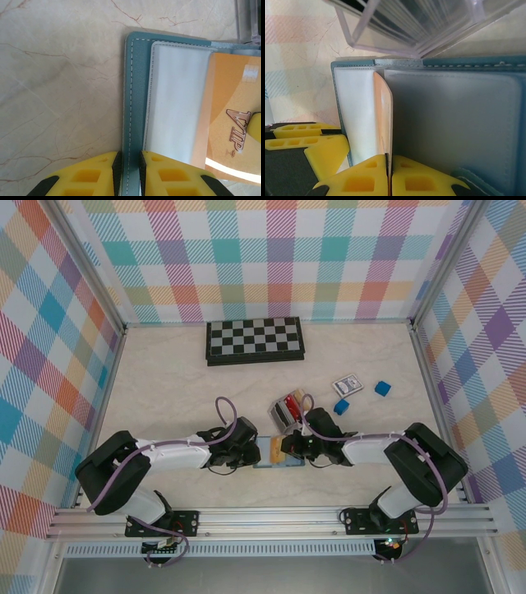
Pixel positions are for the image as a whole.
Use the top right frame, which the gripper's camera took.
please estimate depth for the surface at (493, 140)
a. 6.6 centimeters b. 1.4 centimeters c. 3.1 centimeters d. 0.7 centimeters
a. 6.6 centimeters
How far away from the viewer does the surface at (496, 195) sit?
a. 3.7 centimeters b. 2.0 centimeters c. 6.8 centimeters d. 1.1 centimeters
c. 6.8 centimeters
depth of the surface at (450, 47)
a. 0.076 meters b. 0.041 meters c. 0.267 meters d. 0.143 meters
a. 0.076 meters
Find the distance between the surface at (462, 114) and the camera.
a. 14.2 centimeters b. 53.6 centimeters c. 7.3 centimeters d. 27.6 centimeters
c. 7.3 centimeters
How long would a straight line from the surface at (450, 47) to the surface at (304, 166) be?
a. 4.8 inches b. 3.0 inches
a. 4.8 inches
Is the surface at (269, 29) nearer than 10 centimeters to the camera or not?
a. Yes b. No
b. No
